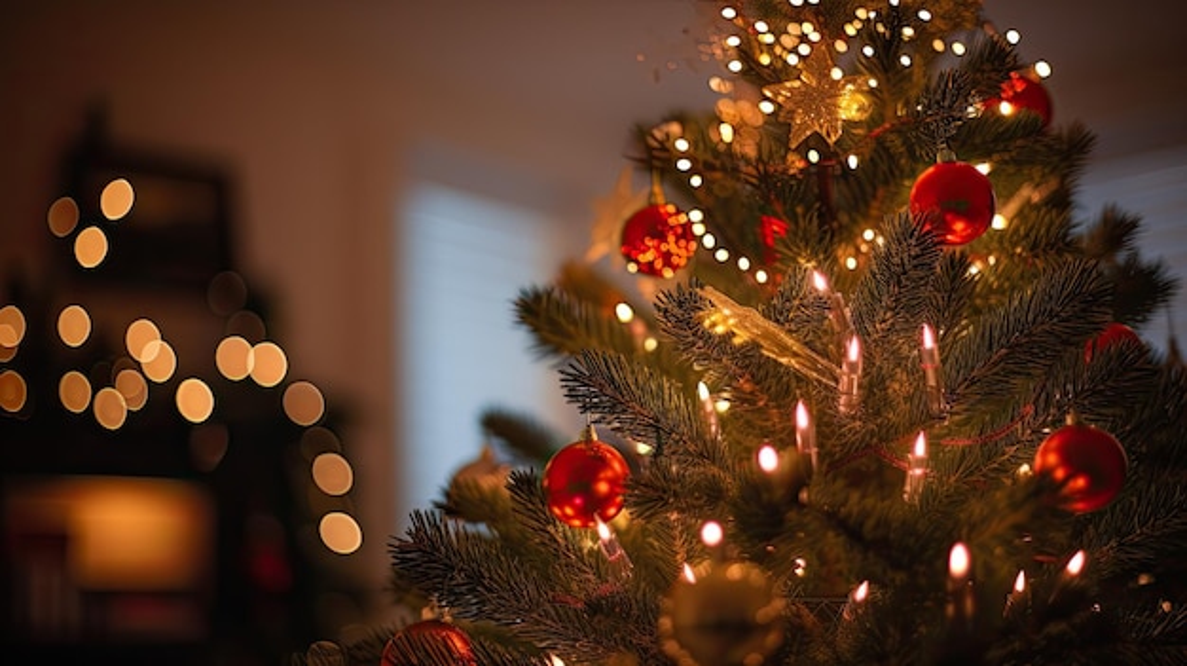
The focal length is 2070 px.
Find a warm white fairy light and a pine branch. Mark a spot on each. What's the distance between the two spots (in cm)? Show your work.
Warm white fairy light: at (931, 370), depth: about 140.6 cm
Pine branch: at (1026, 336), depth: about 140.7 cm
Difference in the image plane: about 6.9 cm
Depth difference = 140.7 - 140.6 = 0.1 cm
Straight-line distance = sqrt(difference in the image plane^2 + depth difference^2) = sqrt(6.9^2 + 0.1^2) = 6.9 cm
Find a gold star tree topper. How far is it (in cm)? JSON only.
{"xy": [820, 99], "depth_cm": 153.2}
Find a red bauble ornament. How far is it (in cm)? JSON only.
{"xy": [586, 482], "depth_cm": 145.8}
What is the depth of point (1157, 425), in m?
1.525
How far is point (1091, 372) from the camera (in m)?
1.396
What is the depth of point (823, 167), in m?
1.582
